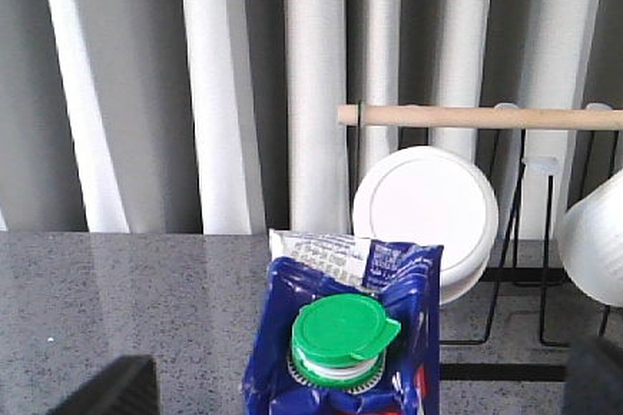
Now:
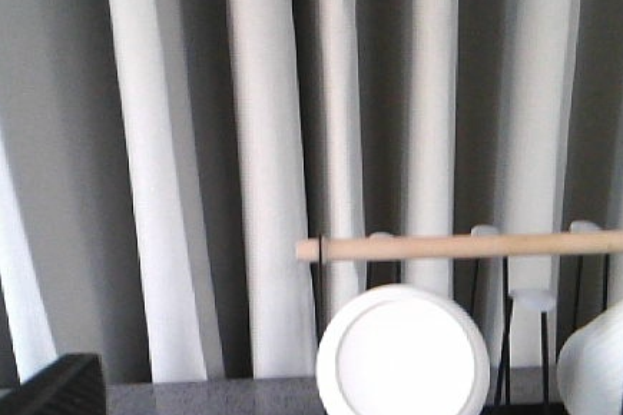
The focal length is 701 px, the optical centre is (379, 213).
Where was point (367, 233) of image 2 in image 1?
[400, 104]
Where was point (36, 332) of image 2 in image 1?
[103, 180]
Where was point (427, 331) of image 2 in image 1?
[448, 185]
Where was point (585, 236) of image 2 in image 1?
[596, 114]
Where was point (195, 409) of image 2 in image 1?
[242, 257]
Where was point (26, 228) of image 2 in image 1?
[95, 87]
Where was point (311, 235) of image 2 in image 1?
[350, 102]
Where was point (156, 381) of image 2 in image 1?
[207, 233]
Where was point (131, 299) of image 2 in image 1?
[185, 159]
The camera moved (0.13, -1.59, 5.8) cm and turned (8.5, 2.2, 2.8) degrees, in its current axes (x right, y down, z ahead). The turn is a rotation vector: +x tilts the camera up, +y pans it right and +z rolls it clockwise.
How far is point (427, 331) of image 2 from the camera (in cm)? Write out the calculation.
In image 1: (448, 185)
Lens distortion: small
Corrected for the turn = (448, 185) rotated by (-8.5, -2.2, -2.8) degrees = (422, 287)
Disparity in y = 287 - 331 = -44 px
Pixels from centre = 287 - 213 = 74 px
Depth = (focal length * move down - pixels from centre * move ahead) / disparity = (701 * (-1.59) - 74 * 5.8) / (-44) = (-1114.59 - 429.2) / (-44) = -1543.79 / (-44) = 35.1 cm
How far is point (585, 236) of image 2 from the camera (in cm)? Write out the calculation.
In image 1: (596, 114)
Lens distortion: small
Corrected for the turn = (596, 114) rotated by (-8.5, -2.2, -2.8) degrees = (562, 210)
Disparity in y = 210 - 236 = -26 px
Pixels from centre = 210 - 213 = -3 px
Depth = (focal length * move down - pixels from centre * move ahead) / disparity = (701 * (-1.59) - (-3) * 5.8) / (-26) = (-1114.59 - (-17.4)) / (-26) = -1097.19 / (-26) = 42.2 cm
